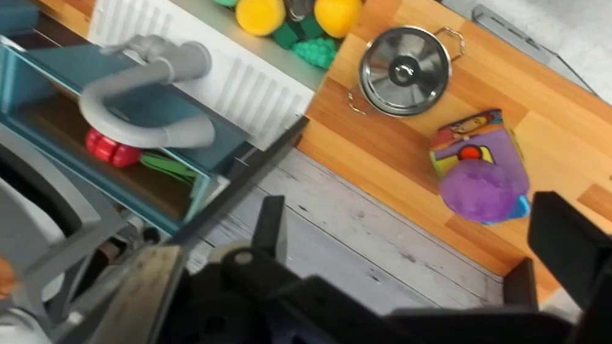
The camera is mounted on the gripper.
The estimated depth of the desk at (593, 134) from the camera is 46.8 centimetres.
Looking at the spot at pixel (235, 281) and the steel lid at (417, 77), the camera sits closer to the spot at pixel (235, 281).
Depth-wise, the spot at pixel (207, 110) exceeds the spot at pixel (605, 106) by 19.3 centimetres.
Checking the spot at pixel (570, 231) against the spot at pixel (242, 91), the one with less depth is the spot at pixel (570, 231).
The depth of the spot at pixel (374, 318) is 8.5 centimetres.
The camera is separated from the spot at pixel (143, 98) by 58.2 centimetres.
